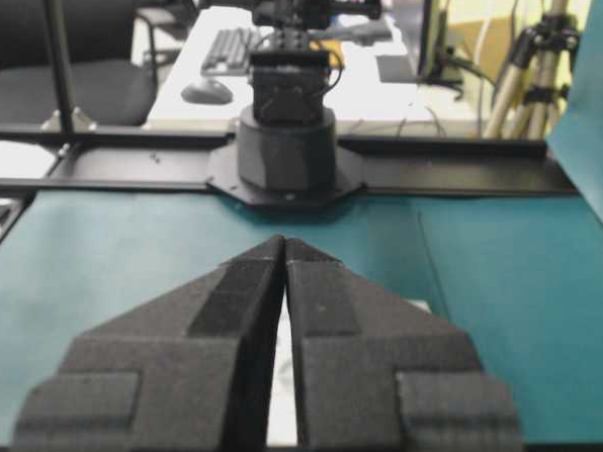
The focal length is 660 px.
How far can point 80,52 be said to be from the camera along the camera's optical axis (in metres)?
1.765

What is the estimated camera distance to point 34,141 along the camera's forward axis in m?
0.858

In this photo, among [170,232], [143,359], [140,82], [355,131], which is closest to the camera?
[143,359]

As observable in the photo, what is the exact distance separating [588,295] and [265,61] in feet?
1.340

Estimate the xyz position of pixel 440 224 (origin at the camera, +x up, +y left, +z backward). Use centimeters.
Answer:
(0.1, -15.3, -72.3)

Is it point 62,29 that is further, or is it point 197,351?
point 62,29

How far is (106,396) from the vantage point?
0.263 ft

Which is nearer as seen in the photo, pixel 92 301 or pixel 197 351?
pixel 197 351

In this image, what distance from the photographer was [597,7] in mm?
767

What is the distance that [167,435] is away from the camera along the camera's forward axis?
0.265 ft

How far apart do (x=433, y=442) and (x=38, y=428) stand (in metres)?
0.048

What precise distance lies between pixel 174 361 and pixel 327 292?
2.7 cm

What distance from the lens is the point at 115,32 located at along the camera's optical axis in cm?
176.8

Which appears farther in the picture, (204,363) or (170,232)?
(170,232)

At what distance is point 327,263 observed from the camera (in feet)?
0.386

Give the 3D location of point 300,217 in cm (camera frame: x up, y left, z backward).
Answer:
(0.9, 0.1, -72.7)

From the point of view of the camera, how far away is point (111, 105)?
5.028 ft

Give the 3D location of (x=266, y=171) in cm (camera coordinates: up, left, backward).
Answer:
(6.1, 3.9, -74.0)

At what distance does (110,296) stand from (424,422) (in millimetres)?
556

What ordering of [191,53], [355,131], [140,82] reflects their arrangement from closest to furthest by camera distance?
[355,131]
[191,53]
[140,82]

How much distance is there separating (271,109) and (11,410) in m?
0.410

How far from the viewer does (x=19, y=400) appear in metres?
0.490

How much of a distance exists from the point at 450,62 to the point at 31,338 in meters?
0.928
